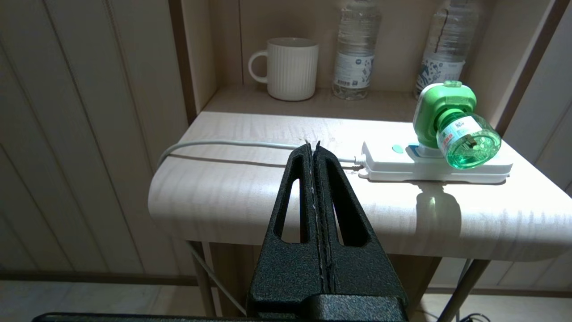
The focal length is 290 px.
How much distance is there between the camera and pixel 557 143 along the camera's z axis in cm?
56.6

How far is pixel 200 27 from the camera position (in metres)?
0.425

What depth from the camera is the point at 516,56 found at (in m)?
0.380

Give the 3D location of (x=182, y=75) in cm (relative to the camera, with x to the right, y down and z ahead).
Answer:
(-14.5, -12.4, 39.5)

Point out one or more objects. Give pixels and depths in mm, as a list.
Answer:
- white power strip [429, 163]: 292 mm

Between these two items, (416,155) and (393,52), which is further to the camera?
(393,52)

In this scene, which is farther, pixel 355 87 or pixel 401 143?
pixel 355 87

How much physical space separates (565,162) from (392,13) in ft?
1.615

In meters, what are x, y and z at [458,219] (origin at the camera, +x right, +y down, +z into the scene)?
(0.164, 0.053, 0.272)

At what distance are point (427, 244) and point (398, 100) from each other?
0.286 metres

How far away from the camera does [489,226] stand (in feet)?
0.907

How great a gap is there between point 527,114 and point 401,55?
0.278m

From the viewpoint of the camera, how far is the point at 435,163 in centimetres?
29.2

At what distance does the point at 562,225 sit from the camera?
0.270 m

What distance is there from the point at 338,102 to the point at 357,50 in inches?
3.40

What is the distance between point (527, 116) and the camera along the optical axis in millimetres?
542

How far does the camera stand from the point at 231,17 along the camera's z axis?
485 mm
